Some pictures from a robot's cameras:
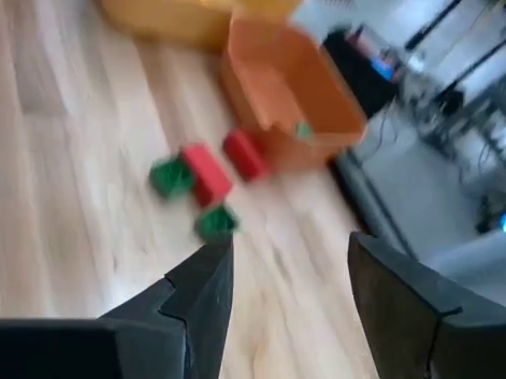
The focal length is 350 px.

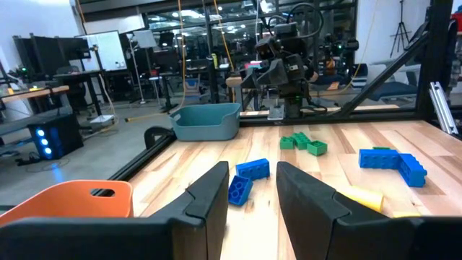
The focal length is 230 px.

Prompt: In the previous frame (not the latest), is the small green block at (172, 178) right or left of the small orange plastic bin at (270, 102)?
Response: left

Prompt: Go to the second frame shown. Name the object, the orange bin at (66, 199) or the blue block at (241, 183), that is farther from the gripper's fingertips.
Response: orange bin

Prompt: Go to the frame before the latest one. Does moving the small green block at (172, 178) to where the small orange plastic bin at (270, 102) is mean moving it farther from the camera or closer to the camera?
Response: farther

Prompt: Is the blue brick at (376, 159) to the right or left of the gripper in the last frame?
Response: right

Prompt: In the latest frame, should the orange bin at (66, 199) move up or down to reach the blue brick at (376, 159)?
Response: up

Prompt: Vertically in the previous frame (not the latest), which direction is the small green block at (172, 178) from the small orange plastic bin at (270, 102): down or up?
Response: down

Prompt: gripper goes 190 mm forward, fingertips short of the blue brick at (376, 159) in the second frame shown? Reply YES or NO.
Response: YES

